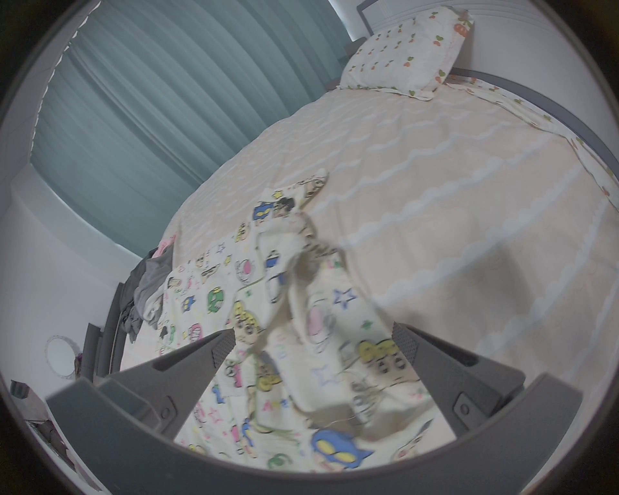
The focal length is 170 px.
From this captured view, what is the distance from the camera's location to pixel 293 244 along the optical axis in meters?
0.161

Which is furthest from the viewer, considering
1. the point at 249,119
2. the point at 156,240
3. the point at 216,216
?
the point at 156,240

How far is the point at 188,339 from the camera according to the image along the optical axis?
0.239m

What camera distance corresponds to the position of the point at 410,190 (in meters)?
0.182

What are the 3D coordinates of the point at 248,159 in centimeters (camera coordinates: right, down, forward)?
(-27.7, -40.5, 68.8)

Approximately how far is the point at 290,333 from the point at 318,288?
55 millimetres

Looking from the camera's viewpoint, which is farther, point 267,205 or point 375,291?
point 267,205

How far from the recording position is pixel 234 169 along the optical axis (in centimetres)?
73.0

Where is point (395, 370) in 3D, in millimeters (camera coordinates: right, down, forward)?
(60, 85, 92)

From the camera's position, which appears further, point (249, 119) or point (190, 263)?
point (249, 119)

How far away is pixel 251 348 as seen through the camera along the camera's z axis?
0.533ft

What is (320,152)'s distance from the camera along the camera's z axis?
0.354m

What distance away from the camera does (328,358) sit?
0.122 meters

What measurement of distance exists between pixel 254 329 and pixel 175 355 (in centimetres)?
11.8

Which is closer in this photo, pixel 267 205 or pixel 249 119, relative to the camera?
pixel 267 205

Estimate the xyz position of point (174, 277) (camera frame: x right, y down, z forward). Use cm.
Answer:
(-36.9, 8.2, 38.0)

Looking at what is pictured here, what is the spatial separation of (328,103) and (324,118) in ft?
0.707

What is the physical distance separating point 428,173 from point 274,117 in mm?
1384

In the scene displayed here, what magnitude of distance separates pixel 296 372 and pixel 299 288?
0.271ft

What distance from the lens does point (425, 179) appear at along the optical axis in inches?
6.94

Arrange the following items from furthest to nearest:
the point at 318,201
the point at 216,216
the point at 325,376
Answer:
the point at 216,216
the point at 318,201
the point at 325,376

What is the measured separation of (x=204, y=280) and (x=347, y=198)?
30.3 centimetres

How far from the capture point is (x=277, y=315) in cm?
17.8
